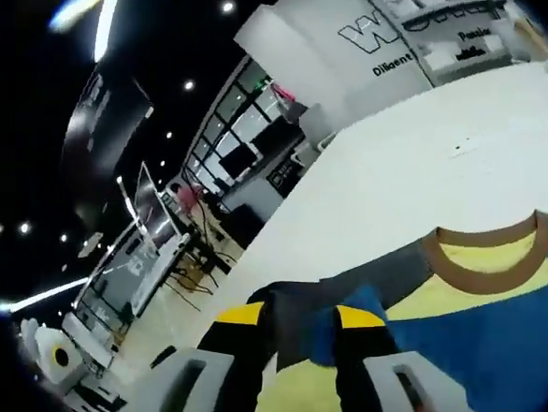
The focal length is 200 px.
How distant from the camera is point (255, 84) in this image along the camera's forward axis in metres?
3.046

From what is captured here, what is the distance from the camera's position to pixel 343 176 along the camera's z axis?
1.432ft

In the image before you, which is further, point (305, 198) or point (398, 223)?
point (305, 198)

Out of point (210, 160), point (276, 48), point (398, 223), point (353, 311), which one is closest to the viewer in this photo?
point (353, 311)

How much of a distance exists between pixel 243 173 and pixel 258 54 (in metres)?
1.690

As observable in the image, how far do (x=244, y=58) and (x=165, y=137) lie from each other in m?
2.382

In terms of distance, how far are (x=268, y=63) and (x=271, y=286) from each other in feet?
8.674

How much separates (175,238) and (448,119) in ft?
2.399

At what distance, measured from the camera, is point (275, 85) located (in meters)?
2.148

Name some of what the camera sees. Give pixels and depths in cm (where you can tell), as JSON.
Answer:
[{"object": "garment", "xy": [490, 329]}, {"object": "brown collar", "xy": [481, 254]}, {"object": "table", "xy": [434, 179], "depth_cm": 20.6}]

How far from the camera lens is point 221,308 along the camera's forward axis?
338 mm

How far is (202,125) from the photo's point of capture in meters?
4.119

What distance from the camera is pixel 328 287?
8.11 inches

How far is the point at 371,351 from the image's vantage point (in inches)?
2.14

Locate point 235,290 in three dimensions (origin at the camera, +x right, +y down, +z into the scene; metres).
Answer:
(-0.080, 0.166, 0.361)

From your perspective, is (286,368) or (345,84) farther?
(345,84)

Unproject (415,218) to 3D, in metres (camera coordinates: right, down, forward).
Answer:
(0.166, 0.013, 0.189)

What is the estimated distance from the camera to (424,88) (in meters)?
0.588
